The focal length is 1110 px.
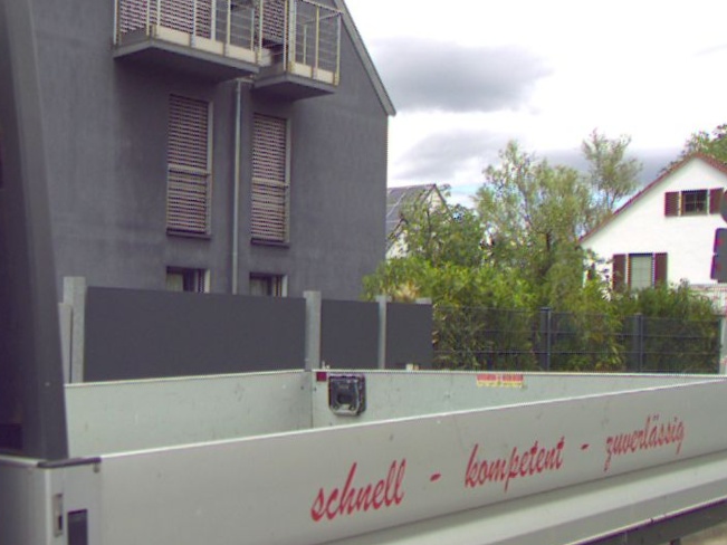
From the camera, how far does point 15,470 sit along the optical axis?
4.14 metres

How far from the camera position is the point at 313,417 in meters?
5.68

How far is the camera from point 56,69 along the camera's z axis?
1.91 metres

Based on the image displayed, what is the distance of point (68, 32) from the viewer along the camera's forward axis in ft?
6.09

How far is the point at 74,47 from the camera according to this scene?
6.16 ft

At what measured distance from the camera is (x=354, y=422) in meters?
5.60

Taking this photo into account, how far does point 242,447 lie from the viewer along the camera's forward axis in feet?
15.5

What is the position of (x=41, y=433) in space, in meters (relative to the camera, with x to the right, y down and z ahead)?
(-1.28, 0.62, 4.25)

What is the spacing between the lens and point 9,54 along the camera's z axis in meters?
1.67

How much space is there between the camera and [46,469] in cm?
417
